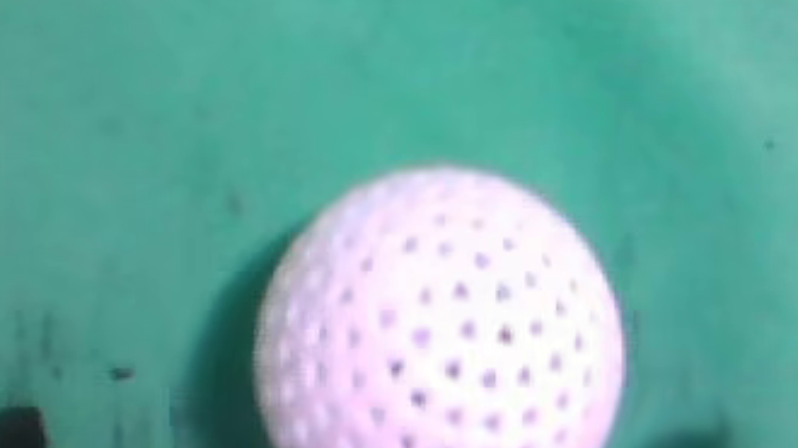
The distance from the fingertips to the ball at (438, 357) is 0.6 centimeters.
